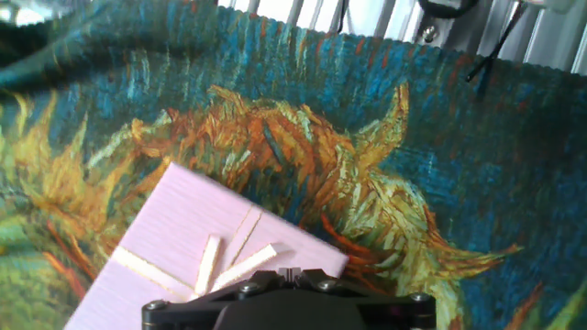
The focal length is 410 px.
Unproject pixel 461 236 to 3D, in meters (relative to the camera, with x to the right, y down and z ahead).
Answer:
(0.141, 0.063, 0.354)

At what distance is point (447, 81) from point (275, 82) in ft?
0.500

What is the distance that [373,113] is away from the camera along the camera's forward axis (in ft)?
1.218

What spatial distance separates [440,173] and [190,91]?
0.240 metres

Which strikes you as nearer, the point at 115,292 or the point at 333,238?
the point at 115,292

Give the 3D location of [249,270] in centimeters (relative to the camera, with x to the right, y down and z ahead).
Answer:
(-3.4, 7.9, 29.8)

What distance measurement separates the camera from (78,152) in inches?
15.66

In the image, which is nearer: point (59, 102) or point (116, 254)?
point (116, 254)

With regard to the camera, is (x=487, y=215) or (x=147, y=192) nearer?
(x=487, y=215)

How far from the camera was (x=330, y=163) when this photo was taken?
0.374 metres

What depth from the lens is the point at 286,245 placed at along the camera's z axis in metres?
0.301

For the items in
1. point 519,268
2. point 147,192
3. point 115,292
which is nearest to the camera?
point 115,292

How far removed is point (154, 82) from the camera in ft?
1.293

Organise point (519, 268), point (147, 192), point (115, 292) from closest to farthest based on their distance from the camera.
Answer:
point (115, 292), point (519, 268), point (147, 192)

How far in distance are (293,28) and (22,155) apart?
288mm

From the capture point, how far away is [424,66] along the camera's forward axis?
1.202ft

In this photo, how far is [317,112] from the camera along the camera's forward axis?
37.8 cm

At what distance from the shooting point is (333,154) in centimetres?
37.4

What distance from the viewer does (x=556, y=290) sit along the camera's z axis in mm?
342

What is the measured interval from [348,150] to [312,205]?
59mm

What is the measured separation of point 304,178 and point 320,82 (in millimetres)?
89

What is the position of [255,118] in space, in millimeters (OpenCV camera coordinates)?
(-38, -40, 385)

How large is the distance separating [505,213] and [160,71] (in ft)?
1.093
